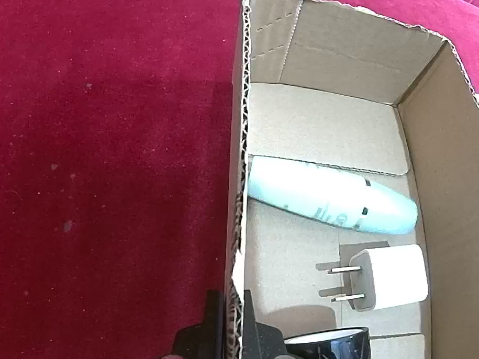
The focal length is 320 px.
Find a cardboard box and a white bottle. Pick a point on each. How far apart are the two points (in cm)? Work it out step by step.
Cardboard box: at (336, 85), depth ≈ 16.8 cm
White bottle: at (342, 198), depth ≈ 13.4 cm
Gap across the image ≈ 7.0 cm
Depth gap = 16.8 - 13.4 = 3.4 cm
Straight-line distance = √(gap across the image² + depth gap²) = √(7.0² + 3.4²) = 7.8 cm
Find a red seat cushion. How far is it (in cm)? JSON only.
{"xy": [31, 229], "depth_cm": 14.0}
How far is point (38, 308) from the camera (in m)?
0.127
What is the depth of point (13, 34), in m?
0.194
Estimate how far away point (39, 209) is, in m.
0.144
